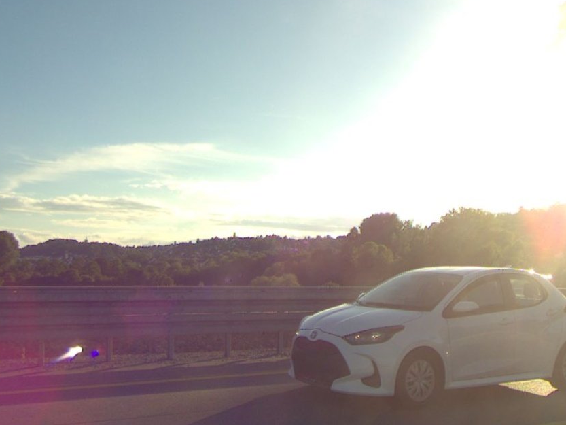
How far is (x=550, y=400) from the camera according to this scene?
23.9 ft

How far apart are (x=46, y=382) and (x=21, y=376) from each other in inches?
24.7

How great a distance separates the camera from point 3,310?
9.08 meters

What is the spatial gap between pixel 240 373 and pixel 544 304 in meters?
3.93

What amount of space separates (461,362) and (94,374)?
14.6ft

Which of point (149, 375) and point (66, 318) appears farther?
point (66, 318)

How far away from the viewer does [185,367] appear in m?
8.93

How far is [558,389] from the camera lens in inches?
320

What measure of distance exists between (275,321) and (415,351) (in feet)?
14.0

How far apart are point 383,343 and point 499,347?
133 cm

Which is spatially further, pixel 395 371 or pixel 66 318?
pixel 66 318

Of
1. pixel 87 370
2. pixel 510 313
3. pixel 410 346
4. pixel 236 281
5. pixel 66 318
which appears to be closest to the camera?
pixel 410 346

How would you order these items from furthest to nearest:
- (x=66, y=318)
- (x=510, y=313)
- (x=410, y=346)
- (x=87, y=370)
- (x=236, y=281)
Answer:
(x=236, y=281), (x=66, y=318), (x=87, y=370), (x=510, y=313), (x=410, y=346)

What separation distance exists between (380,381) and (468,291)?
1846 millimetres

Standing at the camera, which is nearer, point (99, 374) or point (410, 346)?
point (410, 346)

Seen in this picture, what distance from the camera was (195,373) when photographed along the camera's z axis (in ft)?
27.7

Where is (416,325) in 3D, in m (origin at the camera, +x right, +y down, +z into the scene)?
(1.46, 1.20, 7.34)

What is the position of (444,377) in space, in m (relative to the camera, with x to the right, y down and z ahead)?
(1.77, 1.74, 7.28)

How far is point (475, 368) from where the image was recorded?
751cm

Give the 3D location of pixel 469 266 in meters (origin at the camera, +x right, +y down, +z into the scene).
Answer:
(2.41, 0.69, 8.77)

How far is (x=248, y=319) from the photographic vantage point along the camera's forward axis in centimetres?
1104

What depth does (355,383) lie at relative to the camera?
772 cm

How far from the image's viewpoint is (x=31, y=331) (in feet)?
30.3
